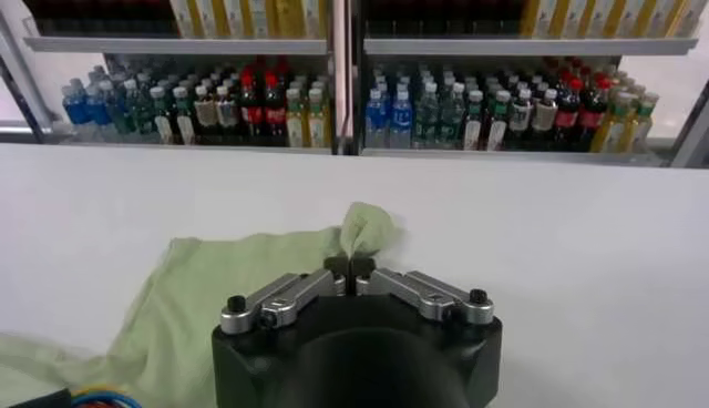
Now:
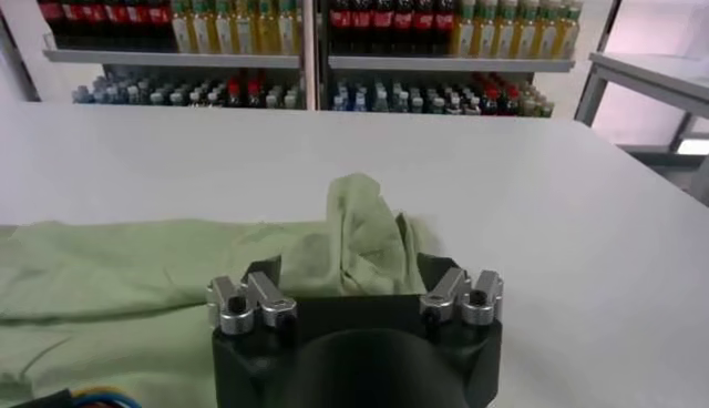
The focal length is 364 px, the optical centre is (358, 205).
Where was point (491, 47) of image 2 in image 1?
[580, 22]
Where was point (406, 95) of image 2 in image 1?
[460, 88]
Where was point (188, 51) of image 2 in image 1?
[192, 35]
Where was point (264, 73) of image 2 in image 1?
[285, 59]
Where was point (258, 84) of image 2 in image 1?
[277, 75]
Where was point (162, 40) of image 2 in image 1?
[159, 22]
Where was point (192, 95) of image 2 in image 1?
[198, 90]
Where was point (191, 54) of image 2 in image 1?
[195, 39]
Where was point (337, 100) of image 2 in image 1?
[373, 94]
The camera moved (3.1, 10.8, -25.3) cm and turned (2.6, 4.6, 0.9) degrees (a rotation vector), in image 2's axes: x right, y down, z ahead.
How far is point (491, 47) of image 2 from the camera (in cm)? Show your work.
Same point in image 1: (580, 22)
Lens distortion: small
Without the rotation = (580, 22) rotated by (-2.6, -4.6, -0.9) degrees = (535, 47)
Parallax in x = 535 - 491 = 44 px
Pixels from centre = 535 - 358 = 177 px
Depth = (focal length · move right - pixels from centre · move ahead) / parallax = (364 · 3.1 - 177 · (-25.3)) / 44 = (1128.4 - (-4478.1)) / 44 = 5606.5 / 44 = 127.4 cm
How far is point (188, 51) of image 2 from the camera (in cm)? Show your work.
Same point in image 1: (192, 35)
Lens distortion: small
Without the rotation = (192, 35) rotated by (-2.6, -4.6, -0.9) degrees = (156, 51)
Parallax in x = 156 - 188 = -32 px
Pixels from centre = 156 - 358 = -202 px
Depth = (focal length · move right - pixels from centre · move ahead) / parallax = (364 · 3.1 - (-202) · (-25.3)) / (-32) = (1128.4 - 5110.6) / (-32) = -3982.2 / (-32) = 124.4 cm
